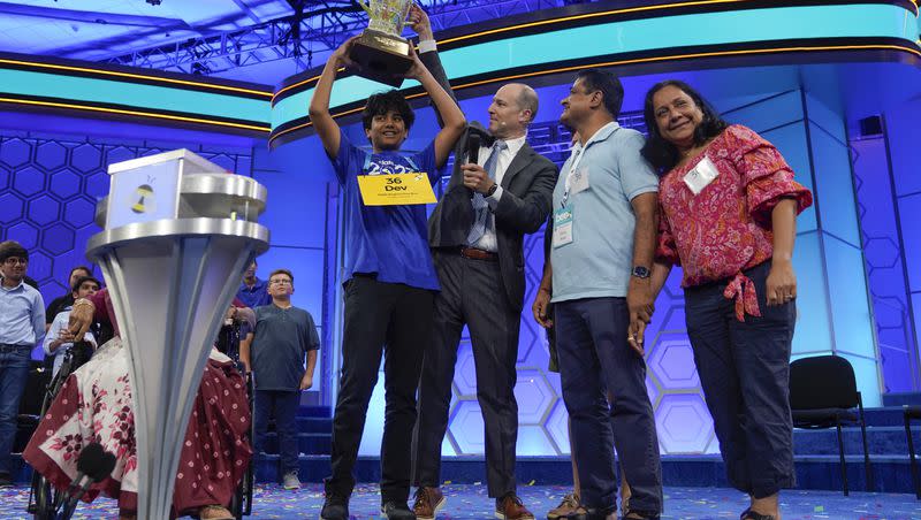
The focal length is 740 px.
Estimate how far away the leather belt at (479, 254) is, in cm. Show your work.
Edge pixels: (461, 251), (496, 257)
Real span ≈ 12.1 cm
Span in the image = √((496 − 461)² + (257 − 251)²) = 36 px
Depth = focal length × real span ÷ span in the image = 740 × 12.1 ÷ 36 = 248.7 cm
